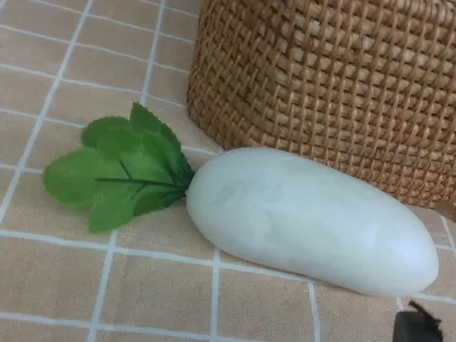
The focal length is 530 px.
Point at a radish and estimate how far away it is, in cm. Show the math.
Location: (310, 221)
Edges: (62, 156), (431, 239)
Span in the image = sqrt((431 - 62)**2 + (239 - 156)**2) = 378 px
True span ~ 17.3 cm
Distance from the camera = focal length * true span / span in the image = 530 * 17.3 / 378 = 24.3 cm
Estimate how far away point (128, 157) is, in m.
0.246
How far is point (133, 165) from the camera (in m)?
0.247
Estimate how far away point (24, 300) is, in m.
0.207
